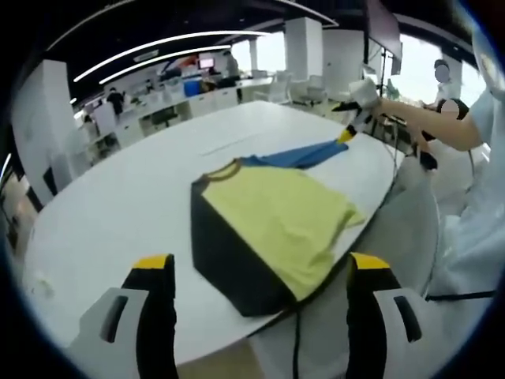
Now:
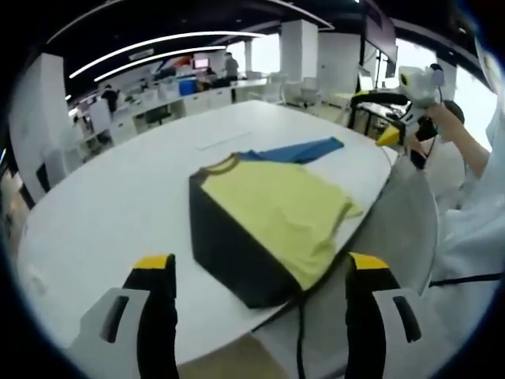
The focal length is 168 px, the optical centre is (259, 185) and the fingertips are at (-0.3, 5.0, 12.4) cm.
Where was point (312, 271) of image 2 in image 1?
[308, 282]
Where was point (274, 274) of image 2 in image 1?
[269, 284]
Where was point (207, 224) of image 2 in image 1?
[207, 233]
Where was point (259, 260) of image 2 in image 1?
[254, 270]
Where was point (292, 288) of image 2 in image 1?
[287, 298]
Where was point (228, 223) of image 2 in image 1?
[226, 232]
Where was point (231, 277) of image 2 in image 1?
[228, 285]
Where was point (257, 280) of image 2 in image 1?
[252, 290]
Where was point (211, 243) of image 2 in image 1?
[210, 252]
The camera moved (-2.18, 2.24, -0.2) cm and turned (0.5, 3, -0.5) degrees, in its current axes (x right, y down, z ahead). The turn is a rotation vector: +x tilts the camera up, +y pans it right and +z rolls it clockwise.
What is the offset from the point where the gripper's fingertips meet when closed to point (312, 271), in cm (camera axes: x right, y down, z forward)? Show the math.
In image 1: (308, 282)
Lens distortion: large, but it mostly cancels out here
With the camera's turn undone = (308, 282) rotated by (-0.5, -3, 0.5) degrees = (298, 283)
Disparity in x = 298 - 312 = -14 px
Pixels from centre = 298 - 259 = 39 px
Depth = (focal length · move right - pixels from centre · move ahead) / disparity = (168 · (-2.18) - 39 · (-0.2)) / (-14) = (-366.24 - (-7.8)) / (-14) = -358.44 / (-14) = 25.6 cm
Right of the camera ≈ 9.4 cm
Down from the camera ≈ 15.1 cm
From the fingertips = (right, down, depth) - fingertips = (9.4, 15.1, 25.6) - (-0.3, 5.0, 12.4) = (9.7, 10.1, 13.2) cm
Would closing now pinch that exact spot? no
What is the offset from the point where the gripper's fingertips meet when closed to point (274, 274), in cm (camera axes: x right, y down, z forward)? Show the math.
In image 1: (269, 284)
Lens distortion: large, but it mostly cancels out here
With the camera's turn undone = (269, 284) rotated by (-0.5, -3, 0.5) degrees = (259, 286)
Disparity in x = 259 - 274 = -15 px
Pixels from centre = 259 - 259 = 0 px
Depth = (focal length · move right - pixels from centre · move ahead) / disparity = (168 · (-2.18) - 0 · (-0.2)) / (-15) = (-366.24 - 0) / (-15) = -366.24 / (-15) = 24.4 cm
Right of the camera ≈ 2.6 cm
Down from the camera ≈ 14.4 cm
From the fingertips = (right, down, depth) - fingertips = (2.6, 14.4, 24.4) - (-0.3, 5.0, 12.4) = (2.9, 9.4, 12.0) cm
Would closing now pinch that exact spot? no
